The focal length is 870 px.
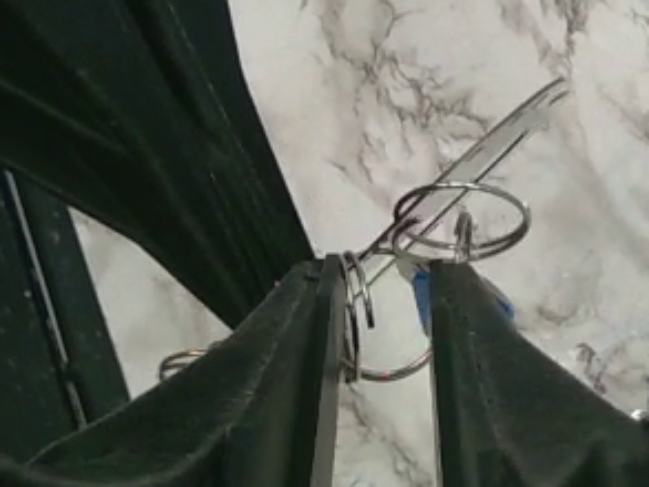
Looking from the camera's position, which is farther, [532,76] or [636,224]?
[532,76]

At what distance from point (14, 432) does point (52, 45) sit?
1.222 feet

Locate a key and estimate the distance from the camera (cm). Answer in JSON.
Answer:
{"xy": [512, 127], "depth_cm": 44.8}

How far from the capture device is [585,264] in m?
0.42

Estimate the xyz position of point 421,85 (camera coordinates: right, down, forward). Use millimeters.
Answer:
(54, -87, 469)

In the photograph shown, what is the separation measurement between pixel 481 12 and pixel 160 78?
37.0 cm

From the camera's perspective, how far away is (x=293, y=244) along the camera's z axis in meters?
0.15

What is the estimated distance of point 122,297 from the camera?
0.47 m

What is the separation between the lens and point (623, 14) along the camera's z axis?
453mm

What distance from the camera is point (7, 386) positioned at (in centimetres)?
47.1

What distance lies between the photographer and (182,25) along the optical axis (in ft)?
0.46

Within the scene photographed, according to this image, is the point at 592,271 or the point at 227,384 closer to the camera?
the point at 227,384

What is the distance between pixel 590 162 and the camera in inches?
17.02

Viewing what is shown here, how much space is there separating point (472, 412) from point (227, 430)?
0.075ft

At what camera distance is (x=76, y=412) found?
18.07 inches

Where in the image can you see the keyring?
(464, 249)

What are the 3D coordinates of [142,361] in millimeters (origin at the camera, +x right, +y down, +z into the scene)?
(-90, 59, 457)

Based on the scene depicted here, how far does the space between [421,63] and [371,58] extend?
0.03 m

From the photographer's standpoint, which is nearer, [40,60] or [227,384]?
[227,384]
